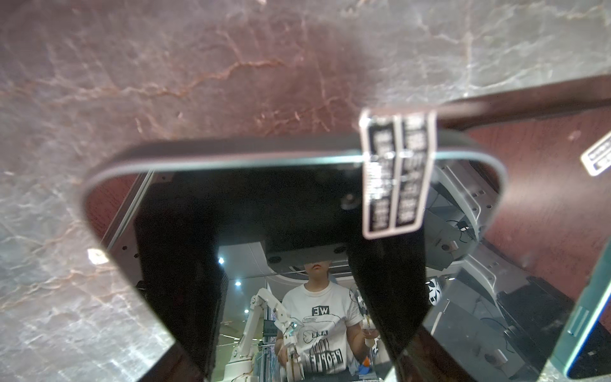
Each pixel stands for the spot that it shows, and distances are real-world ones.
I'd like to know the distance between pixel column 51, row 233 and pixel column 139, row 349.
6.2 centimeters
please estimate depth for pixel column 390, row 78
6.7 centimeters
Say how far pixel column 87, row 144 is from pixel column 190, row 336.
6.7 centimeters
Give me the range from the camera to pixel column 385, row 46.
6.4 centimeters
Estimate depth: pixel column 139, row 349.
10.2 centimeters
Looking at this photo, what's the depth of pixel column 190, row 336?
7.1 centimeters
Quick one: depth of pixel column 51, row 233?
7.9 centimeters
